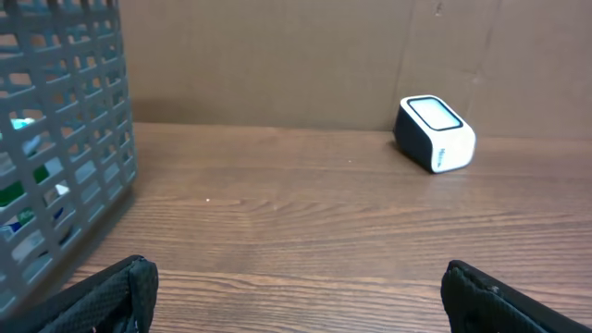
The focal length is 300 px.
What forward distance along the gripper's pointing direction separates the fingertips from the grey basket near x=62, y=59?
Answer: Around 7.0 in
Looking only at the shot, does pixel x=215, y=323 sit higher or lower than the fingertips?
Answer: Lower
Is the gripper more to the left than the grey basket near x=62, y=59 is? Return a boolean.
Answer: False
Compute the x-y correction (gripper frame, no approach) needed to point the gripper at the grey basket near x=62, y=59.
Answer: Left 7.3 in and up 1.8 in
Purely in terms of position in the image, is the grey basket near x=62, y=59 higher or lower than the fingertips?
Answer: Higher
